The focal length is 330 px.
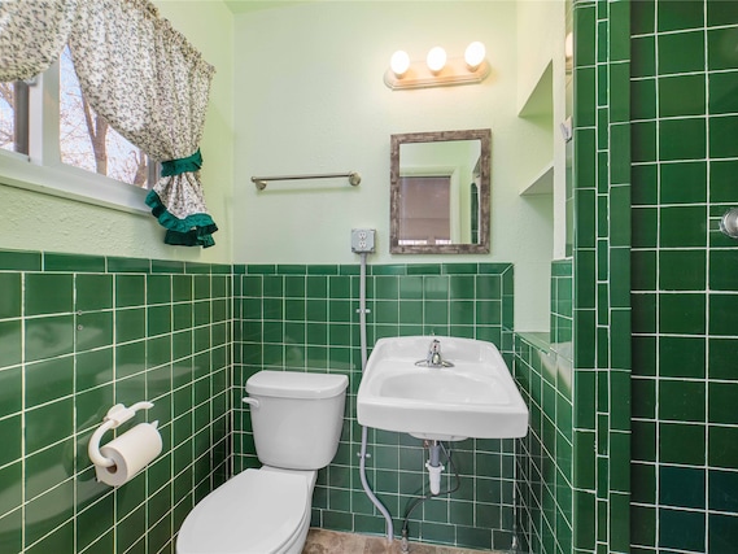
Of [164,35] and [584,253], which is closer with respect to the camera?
[584,253]

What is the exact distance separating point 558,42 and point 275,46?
1.27 meters

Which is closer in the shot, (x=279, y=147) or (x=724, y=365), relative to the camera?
(x=724, y=365)

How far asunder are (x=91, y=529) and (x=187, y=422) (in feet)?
1.35

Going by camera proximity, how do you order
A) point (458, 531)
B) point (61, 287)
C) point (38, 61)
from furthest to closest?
point (458, 531) → point (61, 287) → point (38, 61)

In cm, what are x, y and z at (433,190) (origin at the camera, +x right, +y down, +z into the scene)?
(29, -39, 146)

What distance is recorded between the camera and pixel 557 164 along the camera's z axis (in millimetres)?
989

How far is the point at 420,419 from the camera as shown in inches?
35.9

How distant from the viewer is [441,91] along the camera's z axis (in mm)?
1465

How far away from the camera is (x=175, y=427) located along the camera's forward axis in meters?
1.28

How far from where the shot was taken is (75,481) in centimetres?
92

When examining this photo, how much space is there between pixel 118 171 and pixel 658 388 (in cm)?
176

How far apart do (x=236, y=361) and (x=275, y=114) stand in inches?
48.1

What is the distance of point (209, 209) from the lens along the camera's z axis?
1.49 m

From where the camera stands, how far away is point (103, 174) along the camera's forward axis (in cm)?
107

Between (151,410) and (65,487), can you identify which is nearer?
(65,487)

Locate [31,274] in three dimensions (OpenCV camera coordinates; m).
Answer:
(-0.83, -0.01, 0.82)

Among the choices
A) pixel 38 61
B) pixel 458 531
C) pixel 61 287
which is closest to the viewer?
pixel 38 61

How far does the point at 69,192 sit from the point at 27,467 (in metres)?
0.71

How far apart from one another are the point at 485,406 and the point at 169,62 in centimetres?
155

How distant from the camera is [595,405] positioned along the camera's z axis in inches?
33.4

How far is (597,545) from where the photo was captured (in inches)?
33.4

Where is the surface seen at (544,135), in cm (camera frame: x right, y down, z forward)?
(75, -61, 141)
